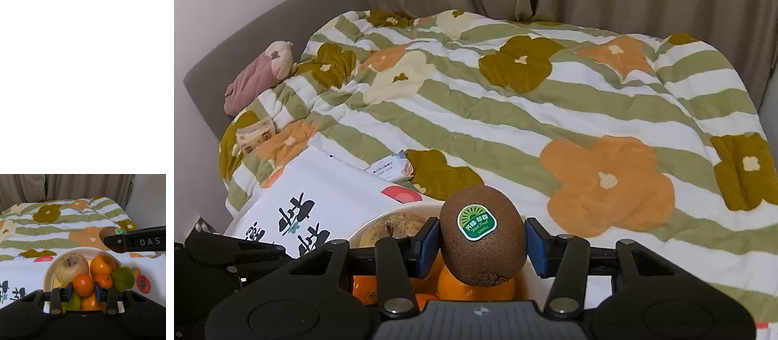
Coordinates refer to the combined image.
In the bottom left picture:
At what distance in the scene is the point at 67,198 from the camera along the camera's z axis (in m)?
1.015

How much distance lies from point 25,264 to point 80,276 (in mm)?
196

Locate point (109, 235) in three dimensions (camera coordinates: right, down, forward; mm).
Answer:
(45, -38, 157)

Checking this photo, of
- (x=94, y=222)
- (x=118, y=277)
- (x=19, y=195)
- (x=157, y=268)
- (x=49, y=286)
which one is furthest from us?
(x=19, y=195)

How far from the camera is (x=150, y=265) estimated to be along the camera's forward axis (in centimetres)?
28.4

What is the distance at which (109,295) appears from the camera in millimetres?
86

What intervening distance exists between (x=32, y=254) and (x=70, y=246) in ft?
0.744

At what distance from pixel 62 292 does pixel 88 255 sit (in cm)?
16.4

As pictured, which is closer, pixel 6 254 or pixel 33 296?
pixel 33 296

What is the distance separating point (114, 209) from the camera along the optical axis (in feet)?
2.626

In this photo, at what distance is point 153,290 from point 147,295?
0.119 ft

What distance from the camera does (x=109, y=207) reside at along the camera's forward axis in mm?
814

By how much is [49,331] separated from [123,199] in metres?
1.401

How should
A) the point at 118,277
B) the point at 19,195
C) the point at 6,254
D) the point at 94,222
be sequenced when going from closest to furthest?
the point at 118,277, the point at 6,254, the point at 94,222, the point at 19,195

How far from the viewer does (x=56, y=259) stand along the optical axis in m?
0.220

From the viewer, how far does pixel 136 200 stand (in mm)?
873

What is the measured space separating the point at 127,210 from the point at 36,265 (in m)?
1.297

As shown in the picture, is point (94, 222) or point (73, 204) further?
point (73, 204)

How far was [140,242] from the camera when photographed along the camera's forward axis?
8.5 cm

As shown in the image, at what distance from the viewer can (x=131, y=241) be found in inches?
3.78

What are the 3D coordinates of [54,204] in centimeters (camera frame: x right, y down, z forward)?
(-25.9, -47.6, 74.1)

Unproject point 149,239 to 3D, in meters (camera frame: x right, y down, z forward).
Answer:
(0.063, -0.018, 0.073)

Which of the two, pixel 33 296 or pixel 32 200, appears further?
pixel 32 200
